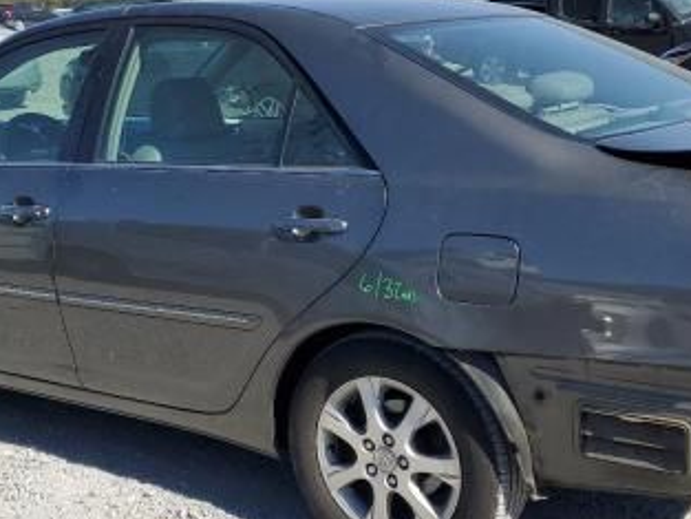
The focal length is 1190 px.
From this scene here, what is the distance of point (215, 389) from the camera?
12.0 feet

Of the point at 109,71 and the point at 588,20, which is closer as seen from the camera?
the point at 109,71

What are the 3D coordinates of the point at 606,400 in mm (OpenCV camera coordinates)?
(634, 344, 2892)

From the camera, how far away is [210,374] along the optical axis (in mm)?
3637

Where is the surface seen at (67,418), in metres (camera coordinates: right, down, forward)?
(-1.11, 0.63, 4.72)

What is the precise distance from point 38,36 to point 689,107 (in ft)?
7.30

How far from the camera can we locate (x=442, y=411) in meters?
3.15

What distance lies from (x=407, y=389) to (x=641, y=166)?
849 mm

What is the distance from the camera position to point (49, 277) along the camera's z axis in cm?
395

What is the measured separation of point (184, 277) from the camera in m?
3.59

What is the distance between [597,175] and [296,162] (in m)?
0.91

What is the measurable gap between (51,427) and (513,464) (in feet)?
7.19

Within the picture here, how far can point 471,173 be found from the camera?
10.1 ft

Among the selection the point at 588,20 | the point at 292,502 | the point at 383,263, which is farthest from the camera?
the point at 588,20

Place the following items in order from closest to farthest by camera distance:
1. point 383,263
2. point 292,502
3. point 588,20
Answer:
1. point 383,263
2. point 292,502
3. point 588,20

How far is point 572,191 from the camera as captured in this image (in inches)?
116

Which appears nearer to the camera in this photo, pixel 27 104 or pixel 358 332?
pixel 358 332

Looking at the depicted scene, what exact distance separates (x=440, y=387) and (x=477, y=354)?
5.9 inches

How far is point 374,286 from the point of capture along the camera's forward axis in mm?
3161

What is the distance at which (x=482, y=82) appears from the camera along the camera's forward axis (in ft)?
10.9

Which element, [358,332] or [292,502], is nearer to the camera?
[358,332]

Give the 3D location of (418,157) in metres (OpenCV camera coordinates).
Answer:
(0.19, -0.27, 3.19)

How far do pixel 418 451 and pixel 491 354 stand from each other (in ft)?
1.31
